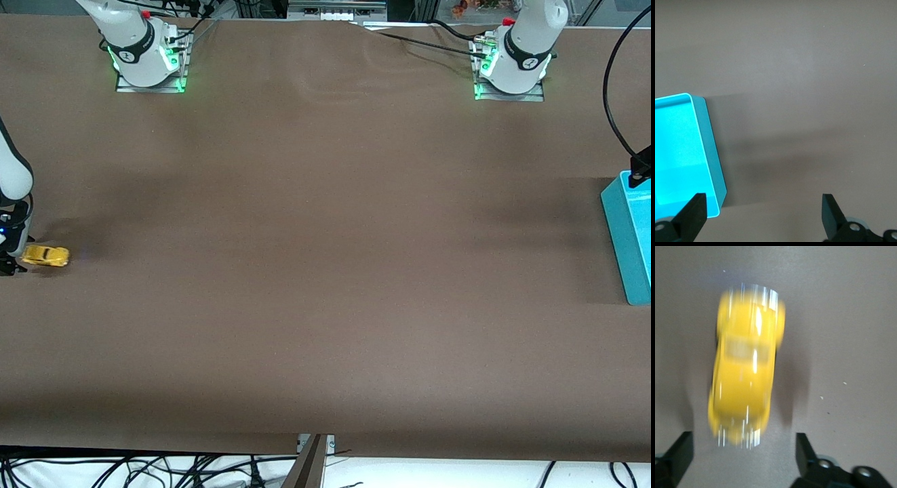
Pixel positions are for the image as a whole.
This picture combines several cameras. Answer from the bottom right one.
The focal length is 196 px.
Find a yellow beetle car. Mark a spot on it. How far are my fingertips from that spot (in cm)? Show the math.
Where the fingertips would meet: at (746, 438), depth ≈ 16.4 cm
Yellow beetle car: at (745, 375), depth ≈ 11.9 cm
Ahead = object depth − fingertip depth = 11.9 − 16.4 = -4.5 cm
Right of the fingertips ≈ 0.3 cm
Down from the fingertips ≈ -5.5 cm
Straight-line distance = √(ahead² + right² + down²) = √((-4.5)² + 0.3² + (-5.5)²) = 7.1 cm
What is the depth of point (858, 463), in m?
0.18
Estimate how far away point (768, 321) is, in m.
0.12
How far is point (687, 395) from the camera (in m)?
0.16
